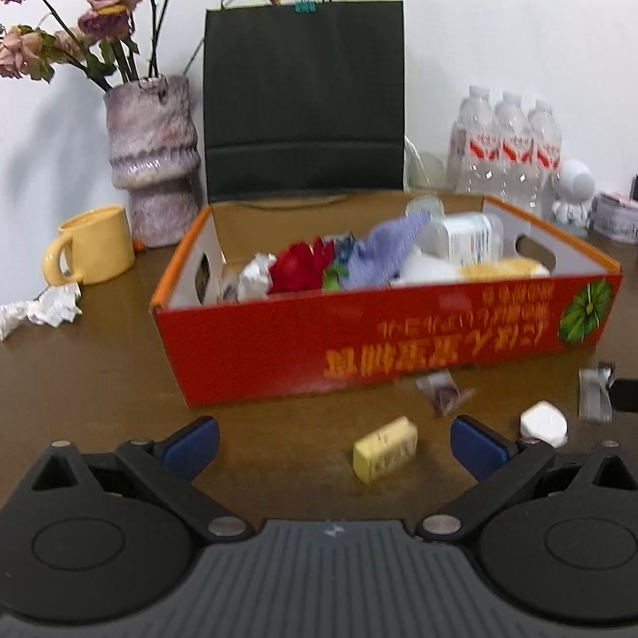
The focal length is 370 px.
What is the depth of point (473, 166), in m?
0.49
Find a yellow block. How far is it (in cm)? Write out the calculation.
Pixel: (390, 446)
Opposite edges: (353, 467), (417, 432)
Size in the image = √((417 − 353)² + (467 − 432)²) = 73 px
Actual size ≈ 3.5 cm
Distance = focal length × actual size ÷ size in the image = 370 × 3.5 ÷ 73 = 17.7 cm
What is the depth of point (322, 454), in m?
0.18
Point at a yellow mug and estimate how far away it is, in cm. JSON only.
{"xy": [96, 244], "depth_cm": 35.5}
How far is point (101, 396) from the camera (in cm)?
21.6
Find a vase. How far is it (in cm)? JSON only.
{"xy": [153, 153], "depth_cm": 38.7}
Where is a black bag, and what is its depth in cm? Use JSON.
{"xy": [303, 92], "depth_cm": 37.7}
